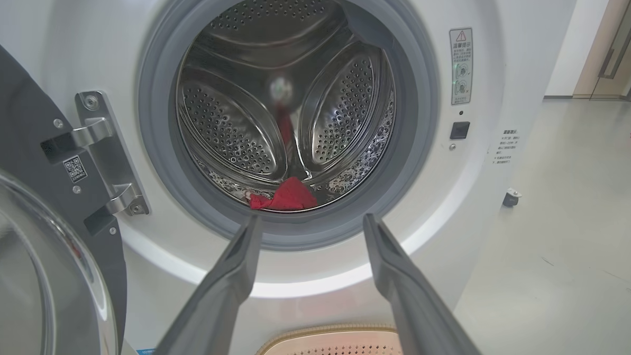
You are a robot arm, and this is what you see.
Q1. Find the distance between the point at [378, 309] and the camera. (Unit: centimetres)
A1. 42.9 cm

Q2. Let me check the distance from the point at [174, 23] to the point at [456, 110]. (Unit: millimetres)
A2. 298 mm

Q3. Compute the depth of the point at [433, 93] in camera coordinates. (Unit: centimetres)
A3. 27.9 cm

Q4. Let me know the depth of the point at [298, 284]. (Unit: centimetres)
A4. 38.7 cm

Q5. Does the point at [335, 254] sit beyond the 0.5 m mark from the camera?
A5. no

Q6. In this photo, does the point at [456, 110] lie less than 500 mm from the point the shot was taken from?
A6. yes

